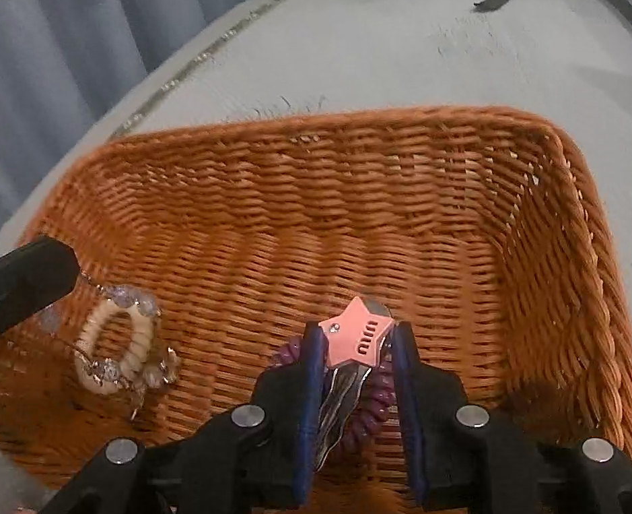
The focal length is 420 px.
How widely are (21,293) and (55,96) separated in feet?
1.795

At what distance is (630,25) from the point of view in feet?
1.346

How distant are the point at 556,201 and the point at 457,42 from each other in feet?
1.058

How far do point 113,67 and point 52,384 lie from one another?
1.899 feet

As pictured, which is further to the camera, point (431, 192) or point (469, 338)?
point (431, 192)

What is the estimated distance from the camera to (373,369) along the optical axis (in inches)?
4.63

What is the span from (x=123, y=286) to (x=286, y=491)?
183mm

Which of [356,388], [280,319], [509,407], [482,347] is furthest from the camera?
[280,319]

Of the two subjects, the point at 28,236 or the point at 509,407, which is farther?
the point at 28,236

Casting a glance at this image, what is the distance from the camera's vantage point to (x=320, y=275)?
202mm

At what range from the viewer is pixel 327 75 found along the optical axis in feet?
1.233

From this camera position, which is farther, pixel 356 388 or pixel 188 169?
pixel 188 169

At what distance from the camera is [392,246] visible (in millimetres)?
204

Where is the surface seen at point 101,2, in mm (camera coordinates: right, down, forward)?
(-356, -394, 504)

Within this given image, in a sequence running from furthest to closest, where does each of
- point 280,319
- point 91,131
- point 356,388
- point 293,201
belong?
point 91,131, point 293,201, point 280,319, point 356,388

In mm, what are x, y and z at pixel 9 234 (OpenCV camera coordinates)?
(-337, -20, 362)

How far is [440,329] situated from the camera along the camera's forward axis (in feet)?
0.558

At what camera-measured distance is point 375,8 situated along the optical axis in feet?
1.691

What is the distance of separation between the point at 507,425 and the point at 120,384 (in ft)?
0.561

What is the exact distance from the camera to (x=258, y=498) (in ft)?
0.222

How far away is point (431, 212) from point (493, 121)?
55mm

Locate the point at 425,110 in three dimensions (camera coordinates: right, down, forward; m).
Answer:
(0.051, -0.069, 0.182)

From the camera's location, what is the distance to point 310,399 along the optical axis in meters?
0.089
